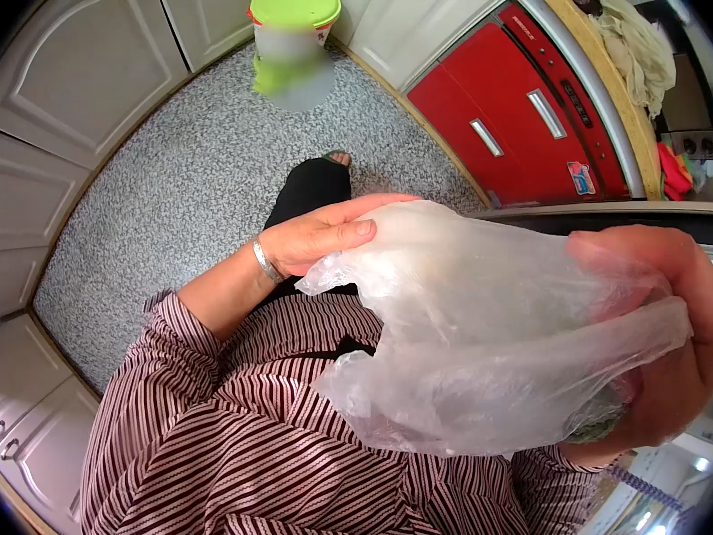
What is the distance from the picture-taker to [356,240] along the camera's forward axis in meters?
0.235

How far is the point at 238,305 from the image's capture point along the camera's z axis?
28.8 centimetres

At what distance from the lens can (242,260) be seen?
279 mm

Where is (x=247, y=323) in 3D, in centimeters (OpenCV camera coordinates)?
(-15.5, 7.9, 36.3)

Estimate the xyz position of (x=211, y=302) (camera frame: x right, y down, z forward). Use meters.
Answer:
(-0.160, 0.038, 0.272)

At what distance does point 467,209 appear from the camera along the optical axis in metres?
1.038

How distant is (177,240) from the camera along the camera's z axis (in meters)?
0.760

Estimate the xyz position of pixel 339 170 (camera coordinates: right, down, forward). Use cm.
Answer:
(-3.3, -18.8, 50.9)

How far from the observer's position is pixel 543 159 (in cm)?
61.8

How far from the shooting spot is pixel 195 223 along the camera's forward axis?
0.777 metres

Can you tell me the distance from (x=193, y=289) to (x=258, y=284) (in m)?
0.078

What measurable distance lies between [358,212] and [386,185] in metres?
0.708

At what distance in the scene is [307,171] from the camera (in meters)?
0.467

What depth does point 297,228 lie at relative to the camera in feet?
0.864

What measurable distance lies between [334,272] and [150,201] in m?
0.867

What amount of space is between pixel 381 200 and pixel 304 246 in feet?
0.306
